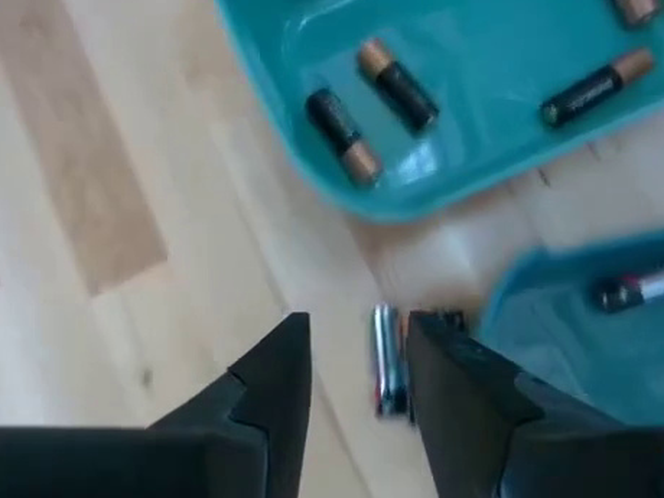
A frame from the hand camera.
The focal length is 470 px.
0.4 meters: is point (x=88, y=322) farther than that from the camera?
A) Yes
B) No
B) No
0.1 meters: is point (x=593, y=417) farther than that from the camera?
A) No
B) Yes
A) No
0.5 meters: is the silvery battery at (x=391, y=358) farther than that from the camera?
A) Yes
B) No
B) No
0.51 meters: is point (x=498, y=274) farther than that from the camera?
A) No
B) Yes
A) No
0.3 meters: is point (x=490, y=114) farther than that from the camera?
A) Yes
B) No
B) No
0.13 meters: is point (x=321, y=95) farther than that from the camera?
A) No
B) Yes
B) Yes
